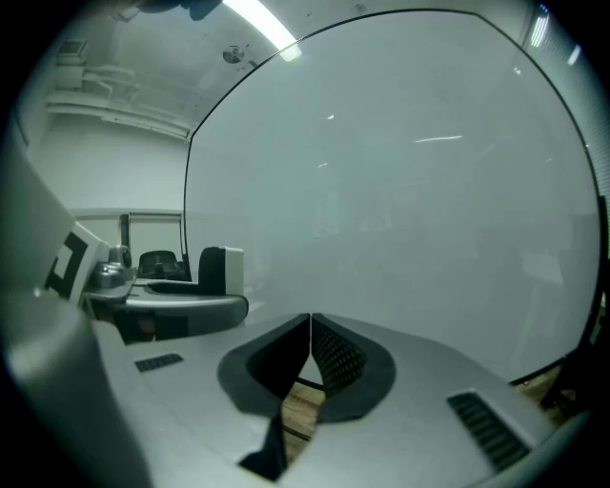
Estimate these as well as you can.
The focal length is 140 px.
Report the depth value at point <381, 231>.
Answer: That's 16.0 centimetres.
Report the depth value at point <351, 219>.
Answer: That's 17.7 centimetres.
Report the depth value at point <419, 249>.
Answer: That's 13.9 centimetres.
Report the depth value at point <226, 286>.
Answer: That's 11.6 centimetres.
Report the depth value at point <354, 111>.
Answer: That's 16.0 centimetres.
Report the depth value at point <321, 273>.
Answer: That's 20.1 centimetres.
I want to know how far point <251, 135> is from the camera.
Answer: Roughly 25.9 centimetres.
